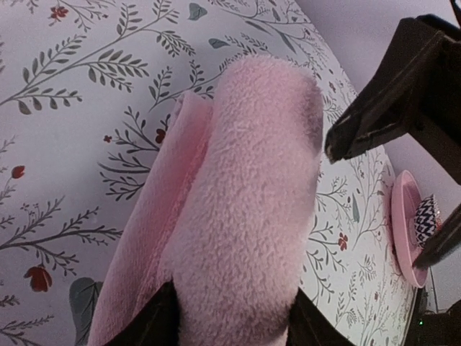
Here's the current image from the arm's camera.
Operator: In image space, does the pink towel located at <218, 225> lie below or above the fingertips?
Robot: above
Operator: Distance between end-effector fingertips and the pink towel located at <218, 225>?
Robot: 1.7 inches
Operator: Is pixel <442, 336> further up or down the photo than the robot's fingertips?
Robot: down
